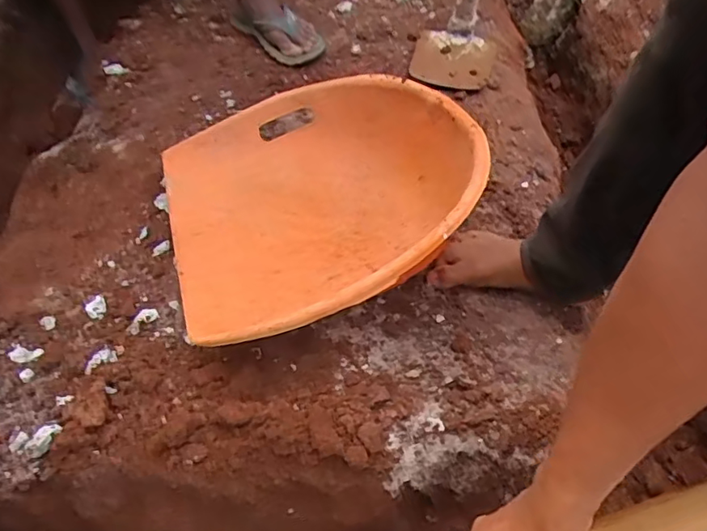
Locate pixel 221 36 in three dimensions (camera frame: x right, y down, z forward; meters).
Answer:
(-0.308, -0.535, 1.326)

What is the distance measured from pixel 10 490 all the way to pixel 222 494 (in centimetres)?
21.7

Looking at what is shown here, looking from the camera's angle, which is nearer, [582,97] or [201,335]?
[201,335]

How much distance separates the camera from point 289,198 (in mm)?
836

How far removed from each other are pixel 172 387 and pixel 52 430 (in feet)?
0.410

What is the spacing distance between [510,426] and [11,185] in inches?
46.96

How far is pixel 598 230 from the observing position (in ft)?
1.943

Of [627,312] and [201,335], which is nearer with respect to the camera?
[627,312]

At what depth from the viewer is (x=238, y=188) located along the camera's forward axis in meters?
0.825

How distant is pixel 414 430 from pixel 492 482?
101 millimetres

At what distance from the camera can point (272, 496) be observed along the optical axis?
582 millimetres

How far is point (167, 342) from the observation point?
2.296ft

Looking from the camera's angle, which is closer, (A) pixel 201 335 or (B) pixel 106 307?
(A) pixel 201 335

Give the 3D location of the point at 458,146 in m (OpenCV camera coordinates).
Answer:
(0.144, -0.164, 0.780)

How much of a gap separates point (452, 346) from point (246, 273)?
268 mm

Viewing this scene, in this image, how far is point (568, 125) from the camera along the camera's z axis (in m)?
1.490

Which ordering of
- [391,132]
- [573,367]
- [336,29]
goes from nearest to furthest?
[573,367] → [391,132] → [336,29]

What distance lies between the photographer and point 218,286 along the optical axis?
2.236ft

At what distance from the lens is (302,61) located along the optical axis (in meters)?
1.169

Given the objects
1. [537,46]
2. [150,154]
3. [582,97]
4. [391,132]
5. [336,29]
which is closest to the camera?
[391,132]

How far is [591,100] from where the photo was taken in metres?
1.400

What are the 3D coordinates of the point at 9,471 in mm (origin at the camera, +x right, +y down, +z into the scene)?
(-352, 210, 581)

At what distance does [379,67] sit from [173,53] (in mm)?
491
